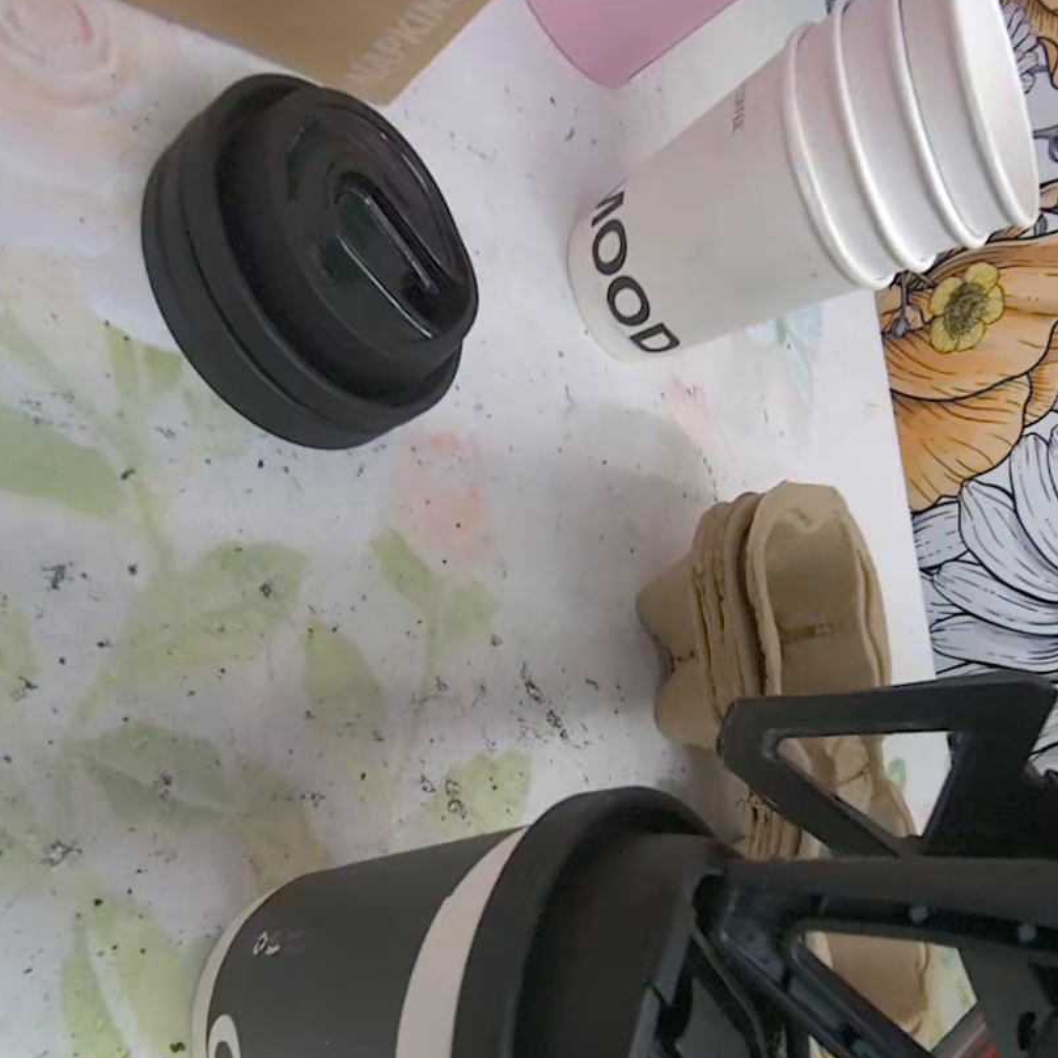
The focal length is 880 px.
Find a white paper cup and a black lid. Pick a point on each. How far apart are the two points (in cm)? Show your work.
White paper cup: at (969, 93), depth ≈ 25.9 cm
Black lid: at (305, 257), depth ≈ 21.5 cm
Gap in the image plane ≈ 19.3 cm
Depth gap = 25.9 − 21.5 = 4.4 cm
Straight-line distance = √(gap in the image plane² + depth gap²) = √(19.3² + 4.4²) = 19.8 cm
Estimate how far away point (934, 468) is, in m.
0.72
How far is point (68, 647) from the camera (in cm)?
19.9
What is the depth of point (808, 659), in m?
0.38
